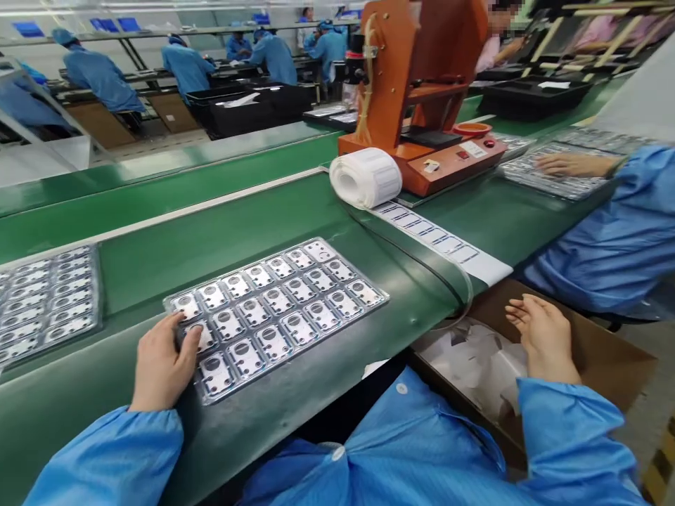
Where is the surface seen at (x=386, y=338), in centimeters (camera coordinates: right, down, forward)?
(7.7, 17.8, 34.8)

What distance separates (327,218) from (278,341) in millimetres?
377

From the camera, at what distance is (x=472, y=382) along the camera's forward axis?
676 millimetres

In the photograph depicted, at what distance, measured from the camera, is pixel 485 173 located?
666mm

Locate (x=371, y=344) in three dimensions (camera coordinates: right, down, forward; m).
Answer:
(0.052, 0.187, 0.343)

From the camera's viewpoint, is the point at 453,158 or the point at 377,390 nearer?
the point at 377,390

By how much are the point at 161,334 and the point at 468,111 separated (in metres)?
1.73

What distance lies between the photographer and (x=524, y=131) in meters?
1.18

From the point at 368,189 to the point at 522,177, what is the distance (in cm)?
46.5

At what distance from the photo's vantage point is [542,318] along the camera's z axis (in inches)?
13.79

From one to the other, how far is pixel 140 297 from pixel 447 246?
25.26 inches

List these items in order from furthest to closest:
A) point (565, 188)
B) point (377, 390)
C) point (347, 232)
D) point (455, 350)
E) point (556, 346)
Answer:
point (455, 350) → point (565, 188) → point (347, 232) → point (377, 390) → point (556, 346)

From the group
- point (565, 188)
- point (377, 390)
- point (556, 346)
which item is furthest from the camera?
point (565, 188)

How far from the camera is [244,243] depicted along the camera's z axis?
518mm

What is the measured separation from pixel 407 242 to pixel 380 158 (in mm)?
249

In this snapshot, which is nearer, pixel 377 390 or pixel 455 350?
pixel 377 390

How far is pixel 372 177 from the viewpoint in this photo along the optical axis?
0.48 m

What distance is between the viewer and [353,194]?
553mm

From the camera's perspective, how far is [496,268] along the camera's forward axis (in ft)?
1.45

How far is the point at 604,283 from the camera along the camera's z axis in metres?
0.62

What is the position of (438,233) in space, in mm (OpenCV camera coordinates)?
(228, -59, 511)

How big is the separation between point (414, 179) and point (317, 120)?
0.94 metres

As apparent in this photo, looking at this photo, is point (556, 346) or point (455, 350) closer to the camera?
point (556, 346)
